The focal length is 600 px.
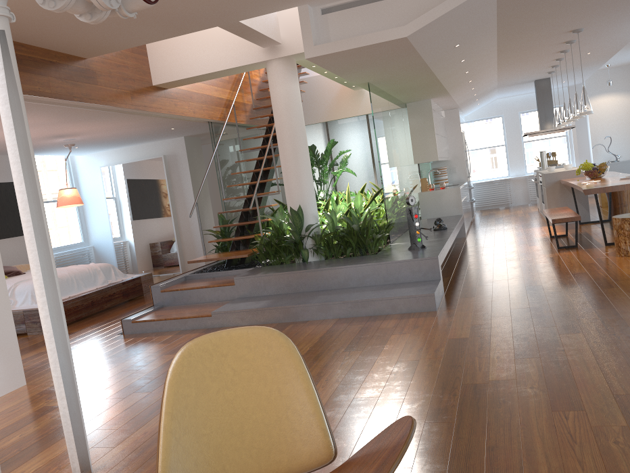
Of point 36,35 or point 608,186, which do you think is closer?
point 36,35

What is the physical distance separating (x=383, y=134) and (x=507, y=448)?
5424mm

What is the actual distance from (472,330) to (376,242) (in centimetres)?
223

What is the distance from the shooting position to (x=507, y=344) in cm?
384

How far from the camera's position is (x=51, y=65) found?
5.30 m

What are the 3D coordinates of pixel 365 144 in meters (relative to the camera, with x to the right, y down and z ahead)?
(0.89, -1.63, 10.65)

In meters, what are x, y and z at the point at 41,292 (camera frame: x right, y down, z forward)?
(-1.23, 0.25, 2.70)

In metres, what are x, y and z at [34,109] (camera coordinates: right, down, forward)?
(-2.81, -1.27, 6.03)

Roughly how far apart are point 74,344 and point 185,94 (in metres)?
3.41

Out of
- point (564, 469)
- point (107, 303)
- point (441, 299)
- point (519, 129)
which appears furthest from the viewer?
point (519, 129)

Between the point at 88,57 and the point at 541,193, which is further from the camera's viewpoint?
the point at 541,193

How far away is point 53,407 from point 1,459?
2.58 ft

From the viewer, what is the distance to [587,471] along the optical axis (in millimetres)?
2208

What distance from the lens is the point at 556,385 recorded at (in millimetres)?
3058

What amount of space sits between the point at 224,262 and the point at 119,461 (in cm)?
515

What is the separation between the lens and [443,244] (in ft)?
20.8

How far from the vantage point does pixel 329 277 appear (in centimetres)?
588

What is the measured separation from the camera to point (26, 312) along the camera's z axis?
262 inches

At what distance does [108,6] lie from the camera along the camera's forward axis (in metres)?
2.82

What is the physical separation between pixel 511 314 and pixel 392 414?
192 cm

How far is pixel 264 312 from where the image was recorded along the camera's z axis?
5479 millimetres

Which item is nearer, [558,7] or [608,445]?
[608,445]

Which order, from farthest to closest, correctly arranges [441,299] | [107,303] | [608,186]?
1. [107,303]
2. [608,186]
3. [441,299]
